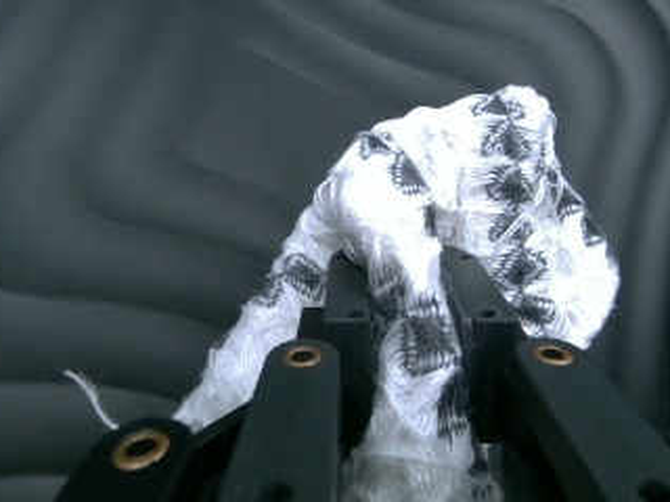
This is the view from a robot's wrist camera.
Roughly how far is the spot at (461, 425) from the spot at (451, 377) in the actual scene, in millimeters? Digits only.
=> 8
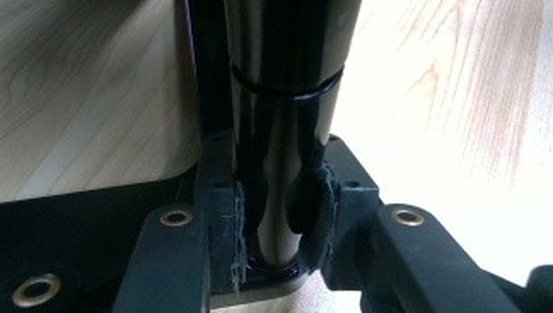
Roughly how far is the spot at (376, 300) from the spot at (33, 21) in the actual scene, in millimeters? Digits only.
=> 200
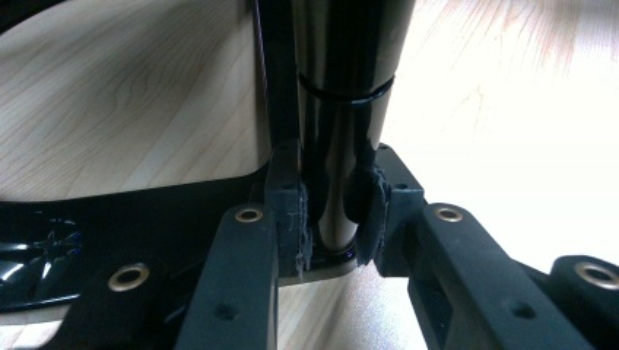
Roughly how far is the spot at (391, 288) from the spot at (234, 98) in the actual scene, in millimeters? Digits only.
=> 114
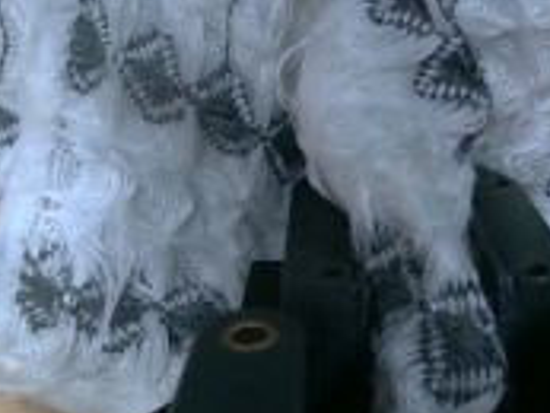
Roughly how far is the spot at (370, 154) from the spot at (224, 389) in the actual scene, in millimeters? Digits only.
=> 31
